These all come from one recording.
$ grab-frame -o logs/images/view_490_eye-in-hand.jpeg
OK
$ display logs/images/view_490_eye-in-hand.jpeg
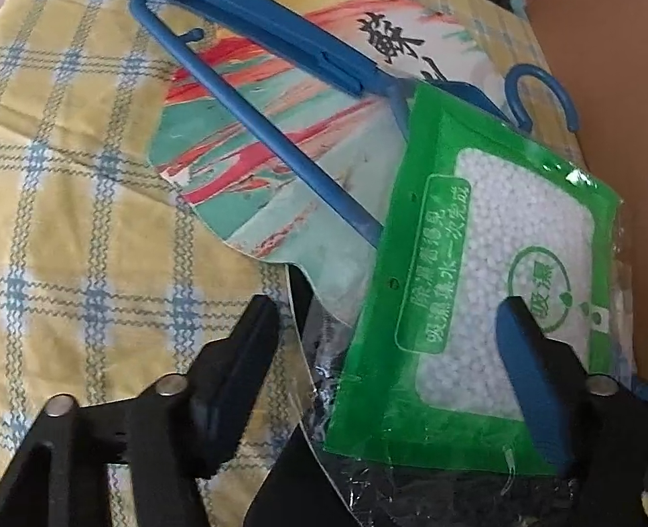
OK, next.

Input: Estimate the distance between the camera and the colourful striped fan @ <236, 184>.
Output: 14.1cm
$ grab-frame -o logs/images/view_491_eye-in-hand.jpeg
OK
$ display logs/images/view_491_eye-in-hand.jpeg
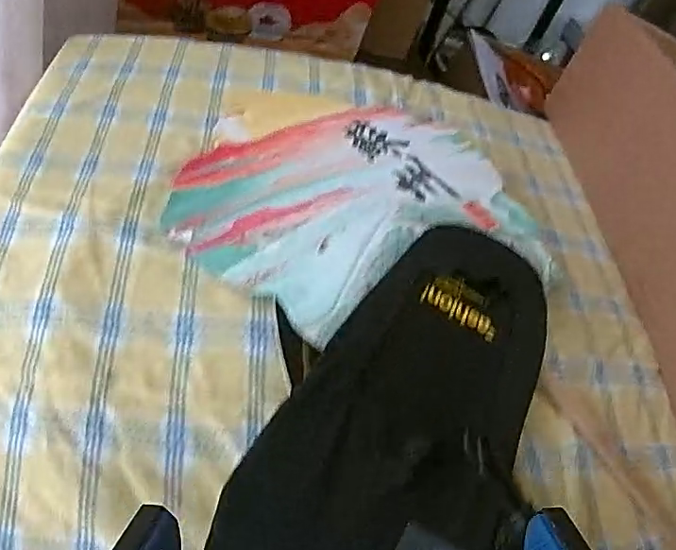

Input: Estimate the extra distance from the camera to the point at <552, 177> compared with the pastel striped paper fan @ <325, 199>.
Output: 9.2cm
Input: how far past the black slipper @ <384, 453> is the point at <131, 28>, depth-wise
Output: 41.8cm
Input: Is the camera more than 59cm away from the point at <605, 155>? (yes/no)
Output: no
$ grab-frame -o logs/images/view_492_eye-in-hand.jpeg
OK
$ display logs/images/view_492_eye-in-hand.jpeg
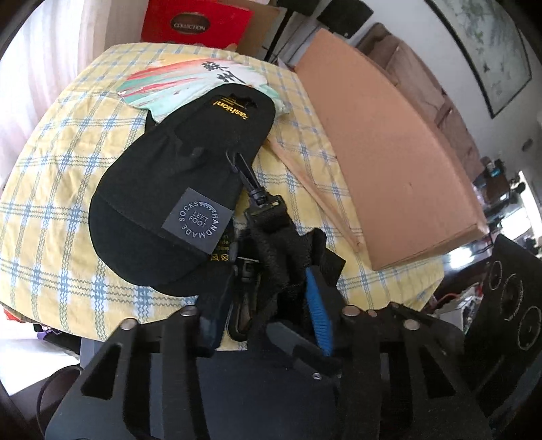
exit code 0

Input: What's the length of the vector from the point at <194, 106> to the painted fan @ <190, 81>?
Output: 6.7cm
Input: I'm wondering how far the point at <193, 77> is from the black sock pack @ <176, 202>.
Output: 17.7cm
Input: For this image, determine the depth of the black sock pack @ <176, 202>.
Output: 12.2cm
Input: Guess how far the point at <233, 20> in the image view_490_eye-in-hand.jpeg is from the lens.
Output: 15.6cm
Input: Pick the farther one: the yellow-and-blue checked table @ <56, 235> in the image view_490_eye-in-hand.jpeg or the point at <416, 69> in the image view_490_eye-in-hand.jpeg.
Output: the point at <416, 69> in the image view_490_eye-in-hand.jpeg
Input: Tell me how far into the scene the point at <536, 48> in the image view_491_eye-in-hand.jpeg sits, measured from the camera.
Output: 103.7cm
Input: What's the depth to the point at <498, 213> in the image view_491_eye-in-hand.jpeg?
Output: 31.2cm
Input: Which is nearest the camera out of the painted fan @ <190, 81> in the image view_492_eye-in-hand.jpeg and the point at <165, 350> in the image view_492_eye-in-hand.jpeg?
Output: the point at <165, 350> in the image view_492_eye-in-hand.jpeg
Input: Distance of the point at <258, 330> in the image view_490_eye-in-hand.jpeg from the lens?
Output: 10.3cm
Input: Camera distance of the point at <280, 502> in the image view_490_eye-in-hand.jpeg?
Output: 11.5cm
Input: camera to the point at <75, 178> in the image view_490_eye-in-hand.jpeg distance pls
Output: 12.2cm
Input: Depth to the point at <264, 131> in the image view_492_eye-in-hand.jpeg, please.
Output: 18.0cm
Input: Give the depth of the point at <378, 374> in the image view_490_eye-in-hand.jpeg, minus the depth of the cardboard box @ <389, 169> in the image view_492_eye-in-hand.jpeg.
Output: -5.4cm
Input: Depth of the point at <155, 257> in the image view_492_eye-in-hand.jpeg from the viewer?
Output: 10.6cm
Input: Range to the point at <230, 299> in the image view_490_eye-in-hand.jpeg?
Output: 13.3cm
